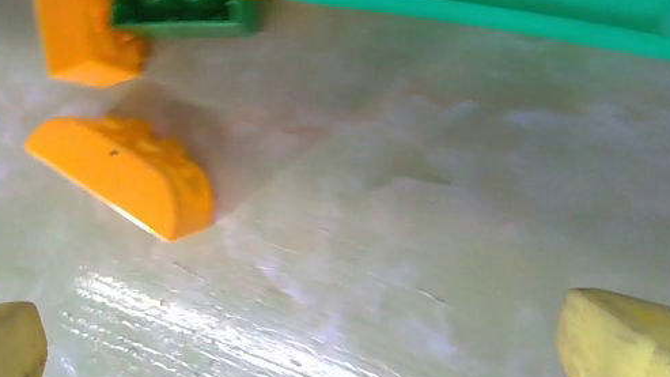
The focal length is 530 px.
<question>To hold on to the small orange block at pixel column 84, row 31 with a single half-width crop, which side should I cut away, right or left?
A. left
B. right</question>
<answer>B</answer>
<question>After flipping this image so left swaps with right, is the small orange block at pixel column 84, row 31 on the left or right?
A. right
B. left</question>
<answer>A</answer>
<question>With pixel columns counted from the left edge, is the dark green studded brick at pixel column 184, row 4's column minus the centre column negative or positive?
A. positive
B. negative</question>
<answer>B</answer>
